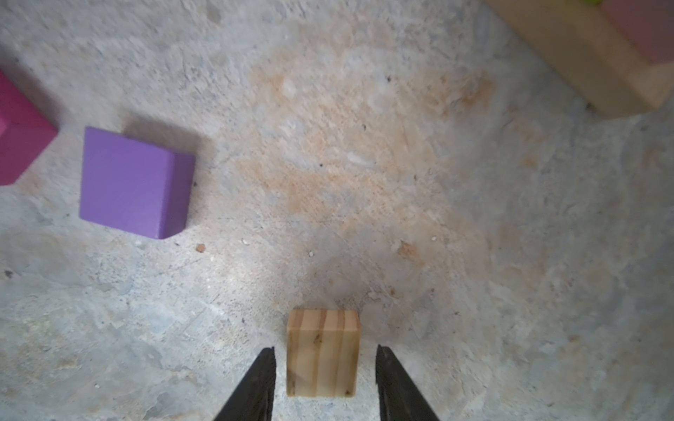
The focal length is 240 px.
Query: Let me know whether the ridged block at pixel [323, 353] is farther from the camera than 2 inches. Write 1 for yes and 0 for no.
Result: 1
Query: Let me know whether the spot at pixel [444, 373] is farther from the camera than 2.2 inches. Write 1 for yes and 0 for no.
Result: 1
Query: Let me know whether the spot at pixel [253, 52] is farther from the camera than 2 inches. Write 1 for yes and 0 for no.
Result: 1
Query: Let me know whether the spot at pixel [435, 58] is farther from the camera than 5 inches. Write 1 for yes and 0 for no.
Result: 0
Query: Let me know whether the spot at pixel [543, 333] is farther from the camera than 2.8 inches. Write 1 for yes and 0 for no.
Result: 1
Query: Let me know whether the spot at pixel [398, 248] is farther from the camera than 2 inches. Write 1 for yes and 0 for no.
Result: 1
